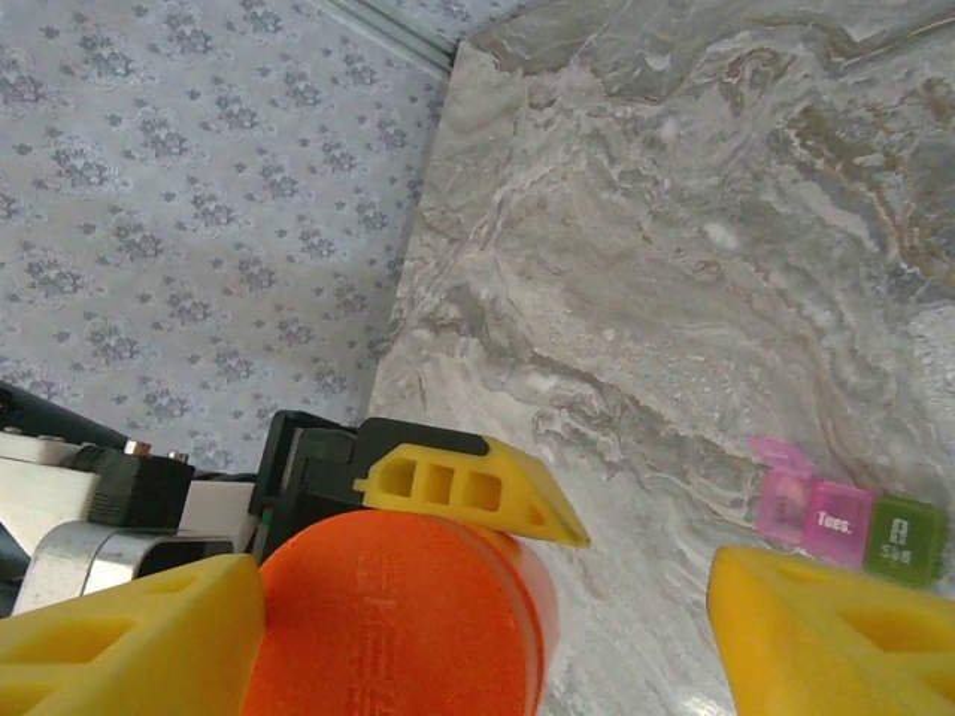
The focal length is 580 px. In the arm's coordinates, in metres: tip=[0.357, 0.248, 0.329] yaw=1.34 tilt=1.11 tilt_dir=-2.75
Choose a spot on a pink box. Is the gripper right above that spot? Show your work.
Pink box: pixel (840, 507)
Spot straight below the gripper: (486, 579)
Error right in the picture ≈ -0.043 m (as if seen from straight overhead; perspective puts the point's pixel right of the landing spot)
Error up in the picture ≈ 0.034 m
Picture right, in the arm's axes = (cos(yaw), sin(yaw)) = (cos(1.34), sin(1.34)) = (0.229, 0.973)
Picture up, in the arm's axes = (-sin(yaw), cos(yaw)) = (-0.973, 0.229)
Move = error right × picture right + error up × picture up = -0.043 × (0.229, 0.973) + 0.034 × (-0.973, 0.229) = (-0.043, -0.034) m
New position = tip + move = (0.357, 0.248) + (-0.043, -0.034) = (0.314, 0.214) m
Distance to move = √((-0.043)² + (-0.034)²) = 0.055 m
Lined up (within 0.02 m)? 0.055 ≥ 0.02, so no
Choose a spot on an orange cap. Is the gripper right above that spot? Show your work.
Orange cap: pixel (403, 615)
Spot straight below the gripper: (486, 579)
Error right in the picture ≈ -0.007 m
Error up in the picture ≈ -0.005 m
Picture right, in the arm's axes = (cos(yaw), sin(yaw)) = (cos(1.34), sin(1.34)) = (0.229, 0.973)
Picture up, in the arm's axes = (-sin(yaw), cos(yaw)) = (-0.973, 0.229)
Move = error right × picture right + error up × picture up = -0.007 × (0.229, 0.973) + (-0.005) × (-0.973, 0.229) = (0.003, -0.008) m
New position = tip + move = (0.357, 0.248) + (0.003, -0.008) = (0.360, 0.240) m
Distance to move = √(0.003² + (-0.008)²) = 0.009 m
Lined up (within 0.02 m)? 0.009 < 0.02, so yes
